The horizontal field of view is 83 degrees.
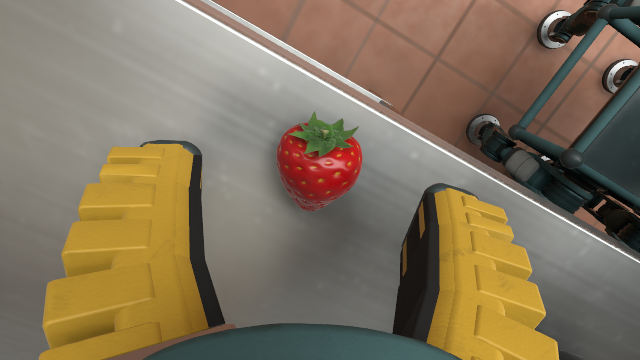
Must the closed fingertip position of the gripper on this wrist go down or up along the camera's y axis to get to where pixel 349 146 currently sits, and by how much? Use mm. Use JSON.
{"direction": "up", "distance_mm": 24}

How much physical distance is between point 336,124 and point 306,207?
0.037 meters

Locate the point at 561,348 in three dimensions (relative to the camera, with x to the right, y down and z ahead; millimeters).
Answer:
(140, 97, 209)

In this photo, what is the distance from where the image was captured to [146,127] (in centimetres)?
15.0

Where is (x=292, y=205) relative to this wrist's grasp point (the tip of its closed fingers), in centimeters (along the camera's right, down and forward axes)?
(-0.9, 0.0, 4.9)

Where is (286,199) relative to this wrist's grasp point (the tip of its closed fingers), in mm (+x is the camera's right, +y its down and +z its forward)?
(-12, -3, 48)

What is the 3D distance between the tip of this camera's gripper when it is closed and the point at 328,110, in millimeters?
53

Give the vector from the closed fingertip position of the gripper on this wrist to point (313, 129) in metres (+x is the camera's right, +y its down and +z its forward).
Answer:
(0.001, -0.032, 0.022)

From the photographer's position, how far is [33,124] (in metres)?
0.148

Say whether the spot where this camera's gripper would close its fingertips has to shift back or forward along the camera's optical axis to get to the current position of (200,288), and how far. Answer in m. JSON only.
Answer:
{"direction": "back", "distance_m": 0.048}

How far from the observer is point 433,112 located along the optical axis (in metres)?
1.069

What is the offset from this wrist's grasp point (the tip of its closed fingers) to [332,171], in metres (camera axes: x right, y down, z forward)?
(0.008, -0.015, 0.012)

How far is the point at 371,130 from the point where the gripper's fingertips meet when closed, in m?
0.056

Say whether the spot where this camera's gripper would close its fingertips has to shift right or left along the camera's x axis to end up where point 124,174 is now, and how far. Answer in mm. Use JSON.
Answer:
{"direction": "left", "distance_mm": 46}

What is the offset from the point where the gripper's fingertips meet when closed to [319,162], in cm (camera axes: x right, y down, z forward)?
(0.3, -1.8, 1.2)

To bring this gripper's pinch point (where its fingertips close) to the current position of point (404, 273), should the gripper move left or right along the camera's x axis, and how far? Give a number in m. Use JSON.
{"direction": "right", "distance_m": 0.030}

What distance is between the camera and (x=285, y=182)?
0.462ft

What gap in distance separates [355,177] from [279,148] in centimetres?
3.1

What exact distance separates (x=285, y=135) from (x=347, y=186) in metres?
0.031

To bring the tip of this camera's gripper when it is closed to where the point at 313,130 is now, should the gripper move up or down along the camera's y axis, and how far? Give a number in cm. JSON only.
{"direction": "up", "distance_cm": 3.1}
